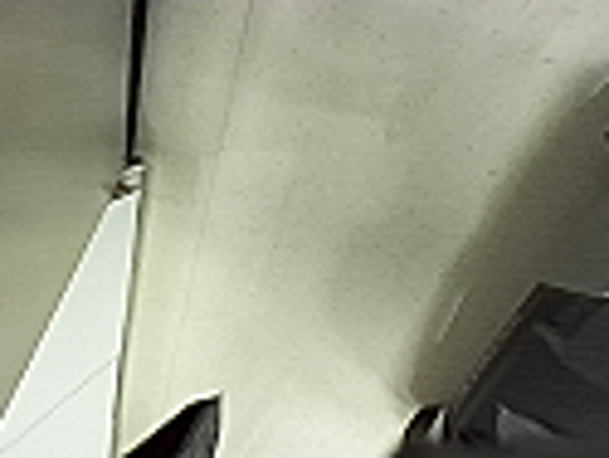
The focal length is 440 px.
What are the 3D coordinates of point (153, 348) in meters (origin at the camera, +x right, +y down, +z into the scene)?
(-0.404, 0.320, 1.165)

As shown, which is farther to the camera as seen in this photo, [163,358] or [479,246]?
[163,358]

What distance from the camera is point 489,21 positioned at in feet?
1.884

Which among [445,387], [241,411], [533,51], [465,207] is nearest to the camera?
[533,51]

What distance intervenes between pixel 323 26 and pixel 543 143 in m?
0.352

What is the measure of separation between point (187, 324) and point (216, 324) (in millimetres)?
95

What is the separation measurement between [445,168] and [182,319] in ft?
2.335

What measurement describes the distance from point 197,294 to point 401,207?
524 millimetres

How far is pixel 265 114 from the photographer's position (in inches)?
29.55

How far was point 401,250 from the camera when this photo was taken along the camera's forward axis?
743mm

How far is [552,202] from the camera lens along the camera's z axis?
61.7cm

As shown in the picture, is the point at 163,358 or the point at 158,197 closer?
the point at 158,197

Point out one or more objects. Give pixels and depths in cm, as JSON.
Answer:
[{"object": "white cabinet panel", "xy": [65, 367], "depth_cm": 85.0}]

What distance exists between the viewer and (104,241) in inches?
31.31

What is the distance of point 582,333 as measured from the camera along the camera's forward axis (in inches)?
15.61

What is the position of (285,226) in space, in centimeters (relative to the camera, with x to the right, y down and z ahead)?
(-3.7, -0.5, 82.1)

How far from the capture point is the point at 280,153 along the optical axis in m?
0.767

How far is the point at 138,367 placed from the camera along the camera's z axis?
1234 mm
